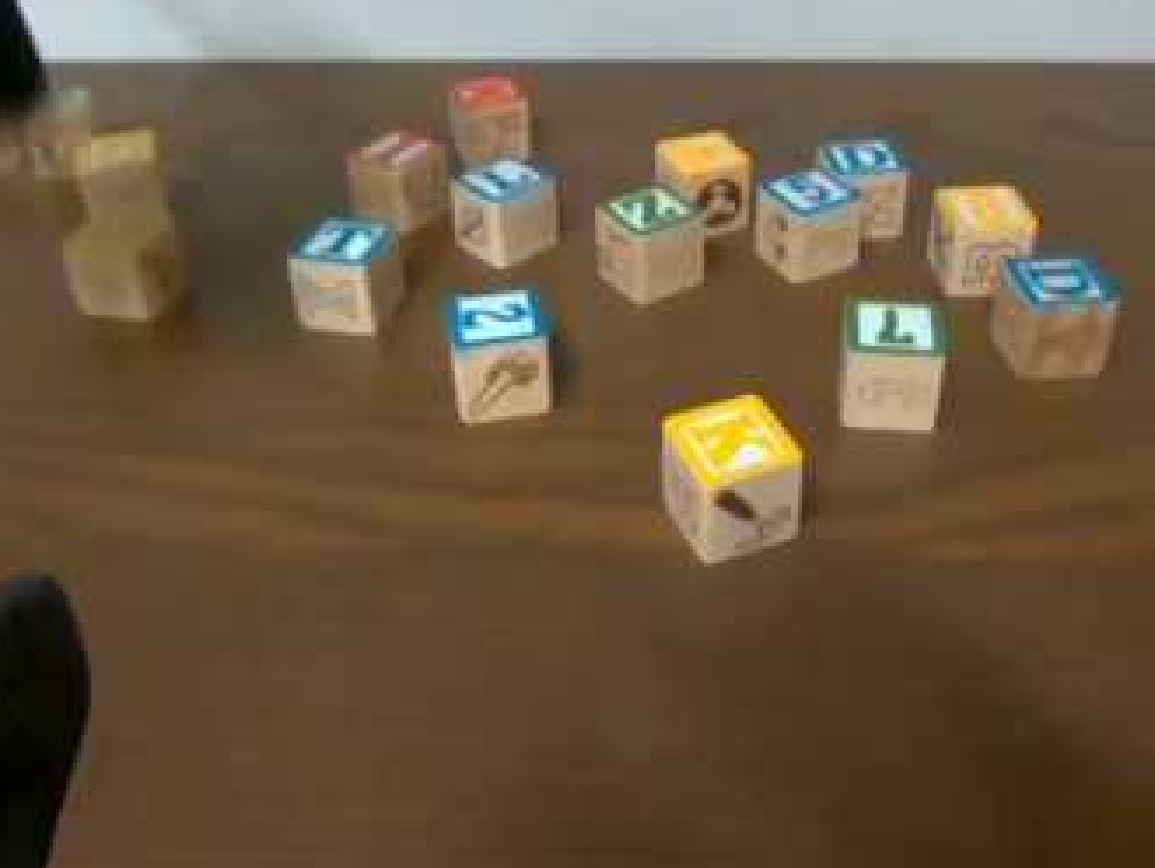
The yellow-faced cube at 981,215 measures 37 mm across.
The span of the wooden cube at 733,467 from edge to edge is 40 mm.
The wooden cube at 733,467 lies at roughly 303 mm from the camera.
The distance of the wooden cube at 733,467 from the yellow-faced cube at 981,215 is about 168 mm.
